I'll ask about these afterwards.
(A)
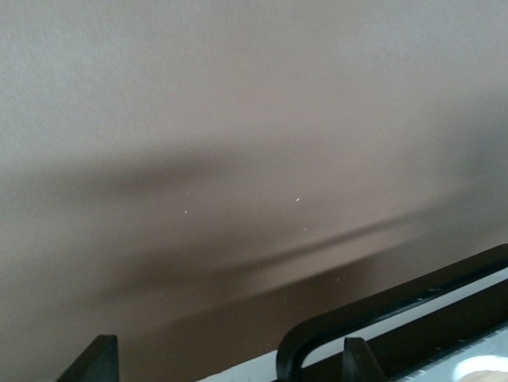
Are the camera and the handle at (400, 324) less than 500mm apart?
yes

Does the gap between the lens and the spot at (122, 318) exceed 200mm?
yes

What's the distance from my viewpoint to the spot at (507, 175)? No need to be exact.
432mm

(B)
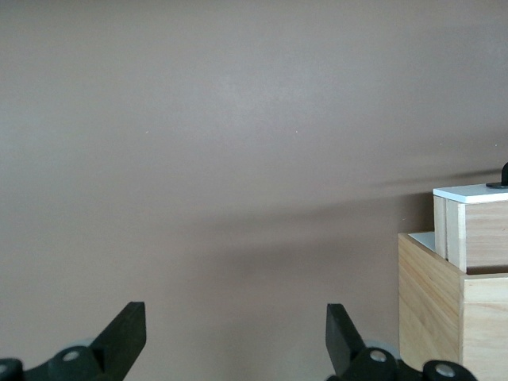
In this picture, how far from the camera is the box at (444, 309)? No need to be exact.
417mm

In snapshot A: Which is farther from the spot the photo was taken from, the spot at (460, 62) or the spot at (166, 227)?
the spot at (460, 62)

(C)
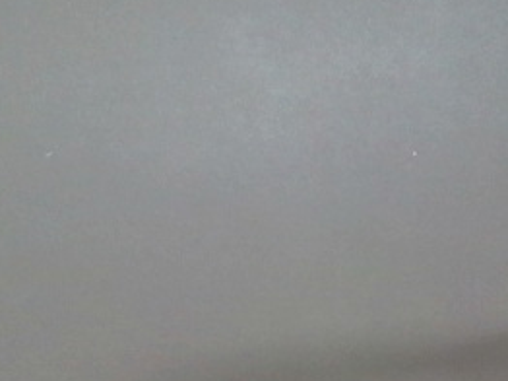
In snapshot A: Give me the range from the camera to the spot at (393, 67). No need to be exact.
346mm

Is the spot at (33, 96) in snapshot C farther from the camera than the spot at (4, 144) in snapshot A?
yes

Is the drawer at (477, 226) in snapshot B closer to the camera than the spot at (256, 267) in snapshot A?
no

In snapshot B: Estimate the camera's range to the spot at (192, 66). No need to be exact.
541mm

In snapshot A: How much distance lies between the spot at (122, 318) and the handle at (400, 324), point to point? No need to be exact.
200mm

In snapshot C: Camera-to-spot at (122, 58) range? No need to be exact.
581mm

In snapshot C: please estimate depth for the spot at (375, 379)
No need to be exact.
559mm

